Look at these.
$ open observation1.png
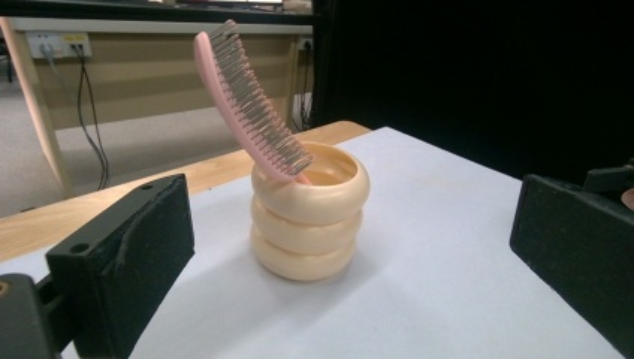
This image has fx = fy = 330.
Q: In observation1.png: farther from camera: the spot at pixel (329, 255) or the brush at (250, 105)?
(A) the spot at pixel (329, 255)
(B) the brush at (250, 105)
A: (A) the spot at pixel (329, 255)
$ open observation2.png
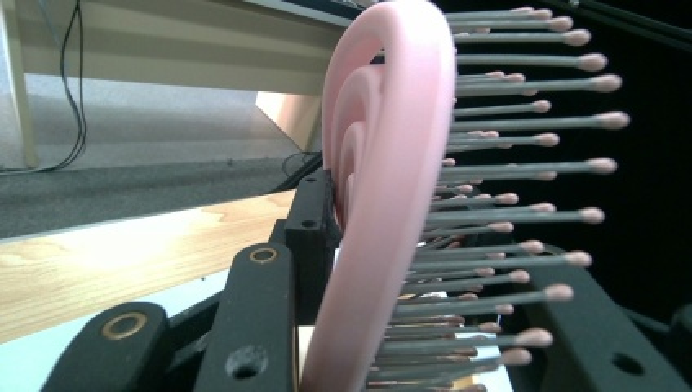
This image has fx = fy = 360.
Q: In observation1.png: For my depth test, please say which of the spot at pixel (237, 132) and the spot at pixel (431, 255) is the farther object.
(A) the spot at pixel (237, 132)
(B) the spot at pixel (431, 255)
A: (B) the spot at pixel (431, 255)
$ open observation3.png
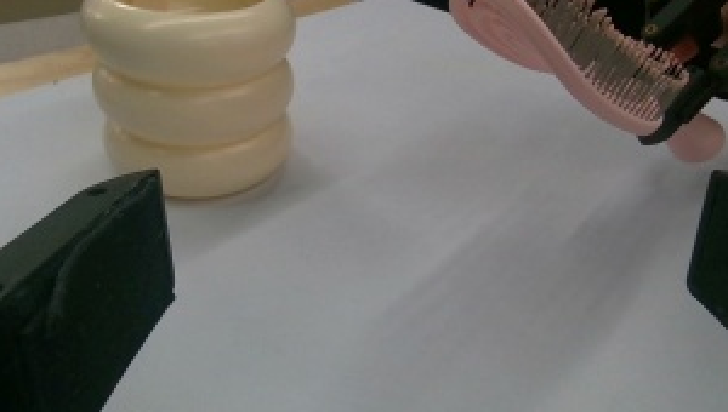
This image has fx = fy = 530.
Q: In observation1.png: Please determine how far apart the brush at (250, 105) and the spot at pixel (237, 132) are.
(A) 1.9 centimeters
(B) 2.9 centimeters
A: (A) 1.9 centimeters
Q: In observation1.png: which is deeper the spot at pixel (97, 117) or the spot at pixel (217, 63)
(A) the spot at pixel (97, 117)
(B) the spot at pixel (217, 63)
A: (A) the spot at pixel (97, 117)
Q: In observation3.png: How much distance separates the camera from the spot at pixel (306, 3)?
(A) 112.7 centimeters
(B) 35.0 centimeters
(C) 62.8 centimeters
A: (C) 62.8 centimeters
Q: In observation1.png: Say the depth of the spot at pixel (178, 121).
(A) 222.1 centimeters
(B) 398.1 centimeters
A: (A) 222.1 centimeters
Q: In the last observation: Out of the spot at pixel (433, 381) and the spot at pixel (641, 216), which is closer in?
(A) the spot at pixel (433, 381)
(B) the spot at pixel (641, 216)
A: (A) the spot at pixel (433, 381)
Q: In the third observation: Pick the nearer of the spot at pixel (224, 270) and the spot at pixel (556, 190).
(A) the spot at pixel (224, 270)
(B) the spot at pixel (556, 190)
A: (A) the spot at pixel (224, 270)
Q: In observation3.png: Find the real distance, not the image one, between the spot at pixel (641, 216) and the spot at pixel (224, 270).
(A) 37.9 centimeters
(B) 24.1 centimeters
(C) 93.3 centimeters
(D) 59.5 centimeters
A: (B) 24.1 centimeters
